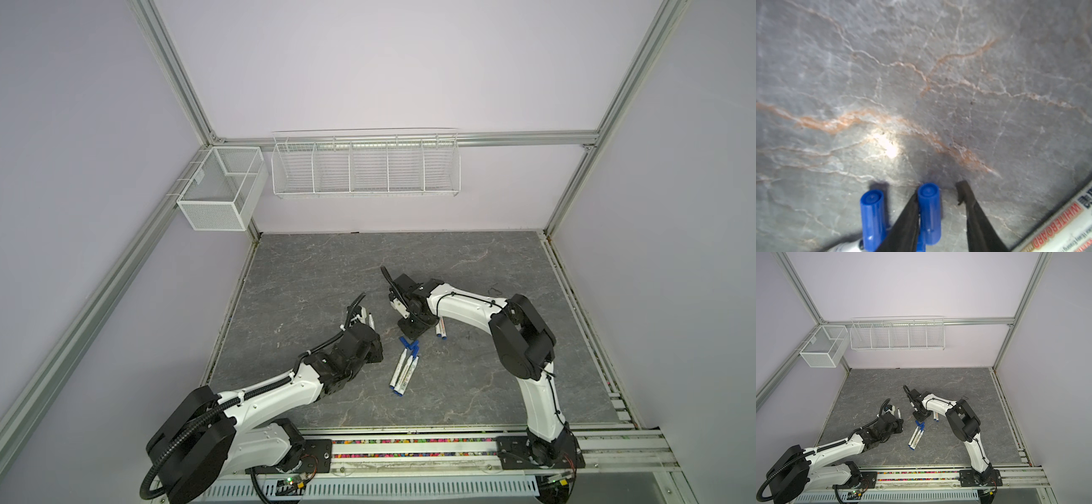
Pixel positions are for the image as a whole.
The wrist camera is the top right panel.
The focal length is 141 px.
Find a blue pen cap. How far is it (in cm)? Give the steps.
Pixel: (929, 214)
Opposite edges: (920, 214), (941, 213)
Span in the image = √((941 - 920)² + (214 - 213)²) = 21 px
Real span ≈ 1.3 cm
Distance = focal length · real span / span in the image = 141 · 1.3 / 21 = 8.7 cm
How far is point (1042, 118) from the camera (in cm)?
8.1
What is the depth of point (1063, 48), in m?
0.071
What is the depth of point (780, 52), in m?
0.069
